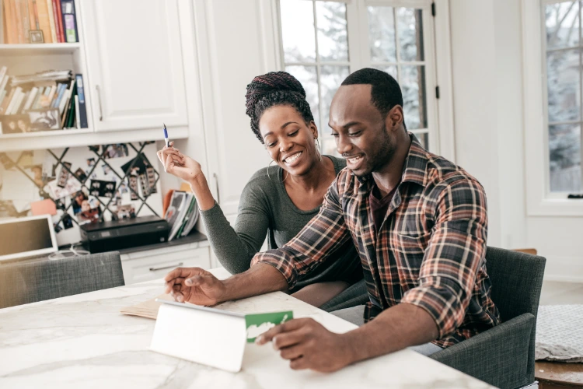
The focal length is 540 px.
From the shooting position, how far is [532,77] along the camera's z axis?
369 centimetres

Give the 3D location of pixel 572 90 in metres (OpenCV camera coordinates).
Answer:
(1.90, -0.70, 3.65)

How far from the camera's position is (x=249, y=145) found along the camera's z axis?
287cm

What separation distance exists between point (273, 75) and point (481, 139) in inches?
92.1

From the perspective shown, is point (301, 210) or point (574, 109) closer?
point (301, 210)

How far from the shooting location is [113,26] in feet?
8.61

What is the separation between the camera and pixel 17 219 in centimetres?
266

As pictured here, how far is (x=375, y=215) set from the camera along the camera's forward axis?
137 centimetres

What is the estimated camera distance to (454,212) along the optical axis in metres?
1.12

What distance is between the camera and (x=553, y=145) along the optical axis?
3750 millimetres

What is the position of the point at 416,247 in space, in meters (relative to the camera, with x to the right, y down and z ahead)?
(0.29, 0.12, 1.24)

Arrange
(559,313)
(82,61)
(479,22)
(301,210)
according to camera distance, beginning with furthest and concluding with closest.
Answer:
1. (479,22)
2. (82,61)
3. (559,313)
4. (301,210)

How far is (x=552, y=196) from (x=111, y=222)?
2.92m

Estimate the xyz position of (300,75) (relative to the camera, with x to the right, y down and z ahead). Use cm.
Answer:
(6, -75, 340)

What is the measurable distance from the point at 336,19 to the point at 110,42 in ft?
4.98

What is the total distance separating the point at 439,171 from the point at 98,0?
205 centimetres

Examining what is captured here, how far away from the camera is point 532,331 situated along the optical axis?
1.18m

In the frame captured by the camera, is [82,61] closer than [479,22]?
Yes

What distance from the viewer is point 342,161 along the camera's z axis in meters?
1.92

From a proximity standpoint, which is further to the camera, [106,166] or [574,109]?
[574,109]

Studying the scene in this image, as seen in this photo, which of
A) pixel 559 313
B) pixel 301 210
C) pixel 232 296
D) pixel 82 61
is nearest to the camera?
pixel 232 296

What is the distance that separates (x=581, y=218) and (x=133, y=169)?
291 centimetres

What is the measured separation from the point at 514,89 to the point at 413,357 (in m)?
3.28
